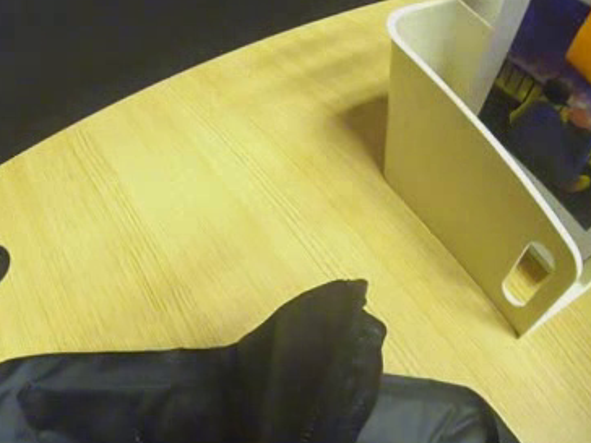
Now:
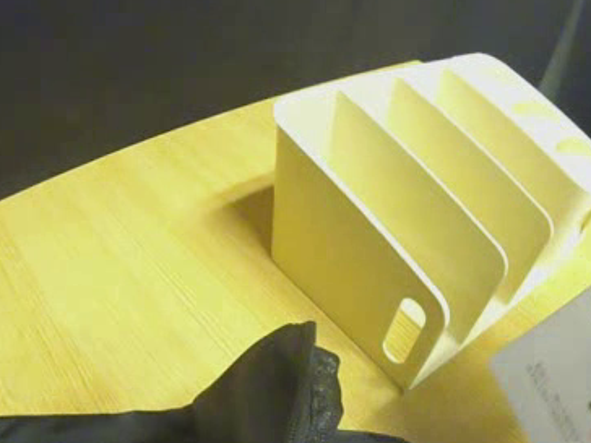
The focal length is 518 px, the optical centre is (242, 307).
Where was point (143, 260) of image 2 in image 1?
[245, 177]
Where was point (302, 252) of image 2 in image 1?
[418, 175]
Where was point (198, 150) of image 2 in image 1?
[303, 56]
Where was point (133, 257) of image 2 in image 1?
[235, 174]
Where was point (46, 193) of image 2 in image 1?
[140, 106]
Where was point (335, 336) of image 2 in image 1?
[451, 270]
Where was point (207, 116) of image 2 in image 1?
[310, 20]
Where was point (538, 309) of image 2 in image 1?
out of view
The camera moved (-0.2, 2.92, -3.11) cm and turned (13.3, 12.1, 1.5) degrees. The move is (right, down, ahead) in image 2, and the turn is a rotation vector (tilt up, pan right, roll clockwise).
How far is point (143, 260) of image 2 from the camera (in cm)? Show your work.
Match in image 1: (245, 177)
Lens distortion: too large to triangulate
Estimated depth ≈ 53.7 cm
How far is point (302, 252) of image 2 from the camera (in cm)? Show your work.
Match in image 1: (418, 175)
Lens distortion: too large to triangulate
Estimated depth ≈ 48.7 cm
